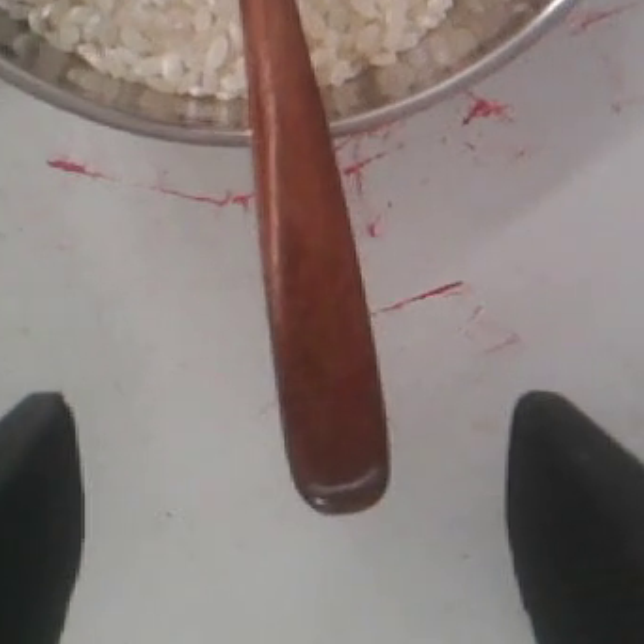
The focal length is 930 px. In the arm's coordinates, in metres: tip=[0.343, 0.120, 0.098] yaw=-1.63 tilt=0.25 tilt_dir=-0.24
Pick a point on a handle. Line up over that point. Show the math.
Handle: pixel (309, 262)
Going straight down, the gripper lands at: (276, 457)
Offset right in the image ≈ 0.005 m
Offset up in the image ≈ 0.028 m
Image right, in the arm's axes = (cos(yaw), sin(yaw)) = (cos(-1.63), sin(-1.63)) = (-0.059, -0.998)
Image up, in the arm's axes = (-sin(yaw), cos(yaw)) = (0.998, -0.059)
Move = offset right × image right + offset up × image up = 0.005 × (-0.059, -0.998) + 0.028 × (0.998, -0.059) = (0.028, -0.007) m
Target = tip + move = (0.343, 0.120) + (0.028, -0.007) = (0.371, 0.113) m
Length of the move = √(0.028² + (-0.007)²) = 0.029 m
Lined up to begin with (within 0.02 m)? 0.029 ≥ 0.02, so no
